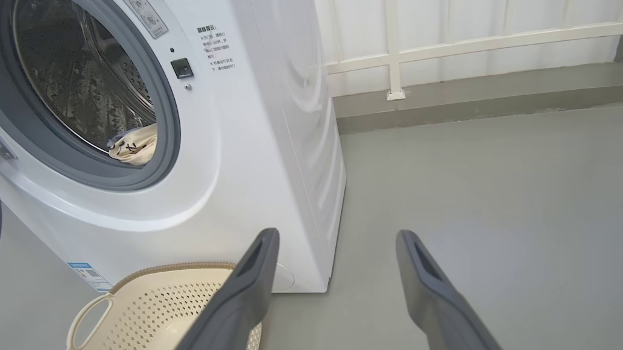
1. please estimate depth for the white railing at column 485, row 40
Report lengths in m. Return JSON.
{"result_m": 1.025}
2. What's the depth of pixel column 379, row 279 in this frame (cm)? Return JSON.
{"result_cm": 59.4}
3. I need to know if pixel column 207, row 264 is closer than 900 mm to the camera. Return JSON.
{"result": true}
